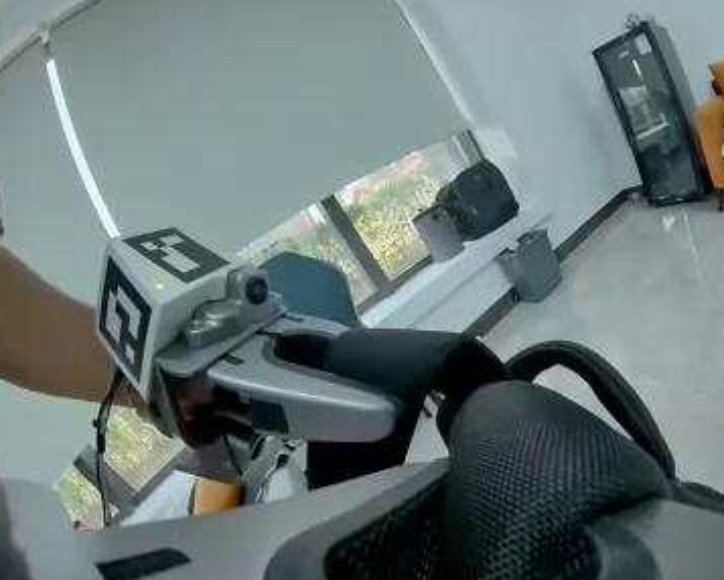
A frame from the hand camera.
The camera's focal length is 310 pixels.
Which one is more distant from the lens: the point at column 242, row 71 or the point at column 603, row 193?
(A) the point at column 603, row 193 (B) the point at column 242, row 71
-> A
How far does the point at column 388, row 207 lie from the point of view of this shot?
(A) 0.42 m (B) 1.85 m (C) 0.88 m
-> B
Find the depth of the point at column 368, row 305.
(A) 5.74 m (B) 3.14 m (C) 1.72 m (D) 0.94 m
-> C
